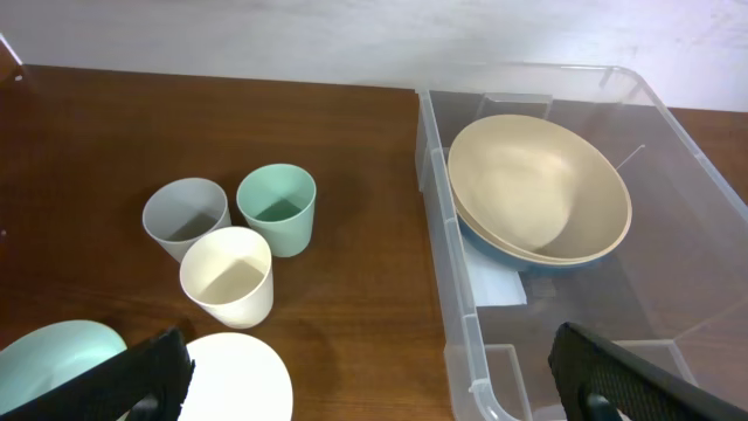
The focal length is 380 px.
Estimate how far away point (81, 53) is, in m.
0.59
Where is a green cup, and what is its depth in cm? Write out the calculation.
Location: (276, 194)
Endpoints: (276, 164), (276, 255)
Apparent span = 255 - 164 = 91 px
Physical span: about 9.7 cm
Depth = focal length * physical span / apparent span = 380 * 9.7 / 91 = 40.5 cm
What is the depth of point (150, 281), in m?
0.40
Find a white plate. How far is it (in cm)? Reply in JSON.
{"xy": [240, 386], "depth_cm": 33.4}
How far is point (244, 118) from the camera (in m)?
0.56
